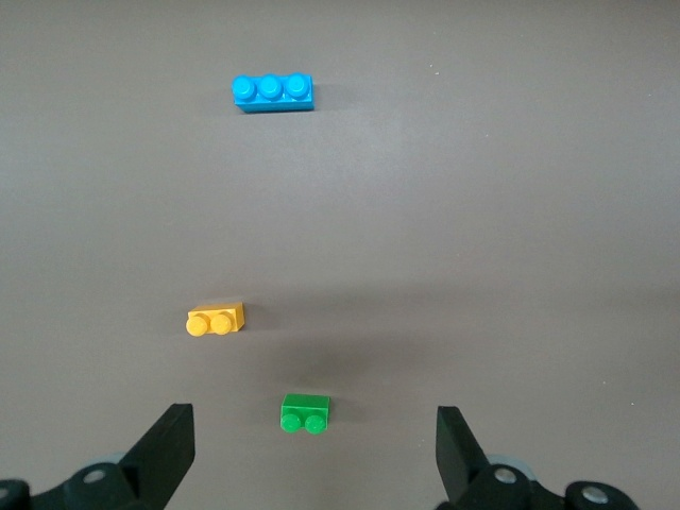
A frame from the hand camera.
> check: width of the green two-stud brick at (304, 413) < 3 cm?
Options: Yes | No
No
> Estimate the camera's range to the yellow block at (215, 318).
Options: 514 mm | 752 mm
514 mm
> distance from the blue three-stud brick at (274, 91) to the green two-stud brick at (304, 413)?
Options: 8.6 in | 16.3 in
16.3 in
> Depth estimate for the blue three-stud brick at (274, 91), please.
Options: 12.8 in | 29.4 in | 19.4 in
19.4 in
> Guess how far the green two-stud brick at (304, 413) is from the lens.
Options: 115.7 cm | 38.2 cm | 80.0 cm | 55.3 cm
55.3 cm
